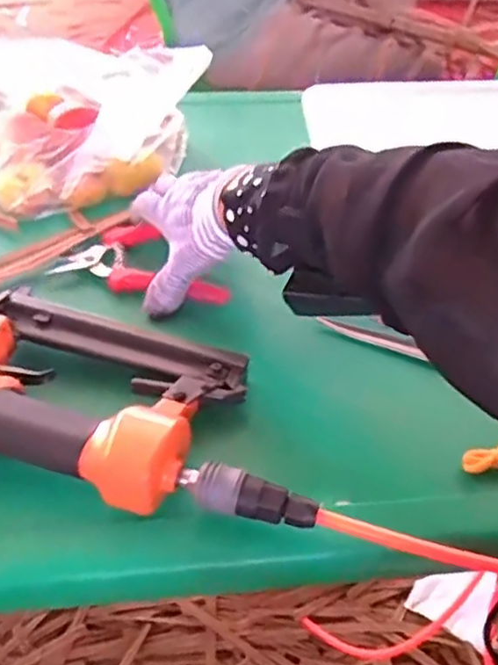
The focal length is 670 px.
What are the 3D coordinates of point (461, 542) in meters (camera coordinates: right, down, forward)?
(0.134, 0.133, 0.407)

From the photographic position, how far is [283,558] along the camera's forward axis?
396 millimetres

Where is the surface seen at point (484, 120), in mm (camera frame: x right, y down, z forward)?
(232, -206, 665)

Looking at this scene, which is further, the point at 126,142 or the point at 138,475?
the point at 126,142

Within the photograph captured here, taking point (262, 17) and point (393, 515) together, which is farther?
point (262, 17)

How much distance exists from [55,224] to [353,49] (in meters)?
0.825

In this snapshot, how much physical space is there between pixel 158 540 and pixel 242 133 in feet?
1.680

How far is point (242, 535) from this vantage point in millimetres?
399

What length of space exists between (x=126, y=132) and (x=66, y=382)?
0.346 m

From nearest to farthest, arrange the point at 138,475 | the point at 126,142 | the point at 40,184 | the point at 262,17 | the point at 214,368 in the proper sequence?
1. the point at 138,475
2. the point at 214,368
3. the point at 40,184
4. the point at 126,142
5. the point at 262,17

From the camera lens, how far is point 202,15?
4.154 ft

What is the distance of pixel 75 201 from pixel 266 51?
79.1 centimetres

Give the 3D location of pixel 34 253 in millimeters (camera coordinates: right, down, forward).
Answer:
(-180, -65, 580)

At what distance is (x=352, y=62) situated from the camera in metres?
1.260

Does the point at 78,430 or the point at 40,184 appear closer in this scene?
the point at 78,430

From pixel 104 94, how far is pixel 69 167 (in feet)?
0.528

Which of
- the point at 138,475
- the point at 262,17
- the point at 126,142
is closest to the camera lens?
the point at 138,475

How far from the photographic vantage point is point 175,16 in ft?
4.187

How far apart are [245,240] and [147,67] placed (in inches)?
12.49

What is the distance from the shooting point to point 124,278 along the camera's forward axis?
1.806ft

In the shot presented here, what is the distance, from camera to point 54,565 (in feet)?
1.312

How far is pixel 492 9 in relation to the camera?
219.7cm

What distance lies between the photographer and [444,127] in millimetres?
673
